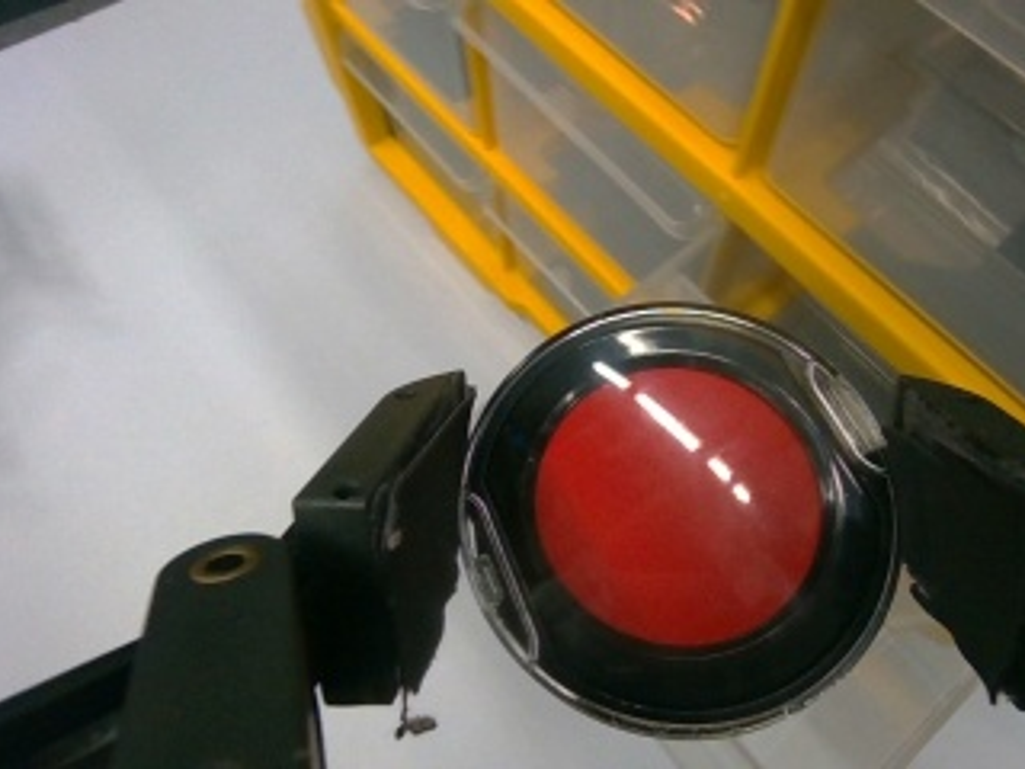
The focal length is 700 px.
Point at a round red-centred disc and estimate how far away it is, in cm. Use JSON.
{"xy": [677, 517], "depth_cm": 8.0}
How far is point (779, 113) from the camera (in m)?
0.156
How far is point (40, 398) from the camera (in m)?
0.369
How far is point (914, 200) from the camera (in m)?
0.145
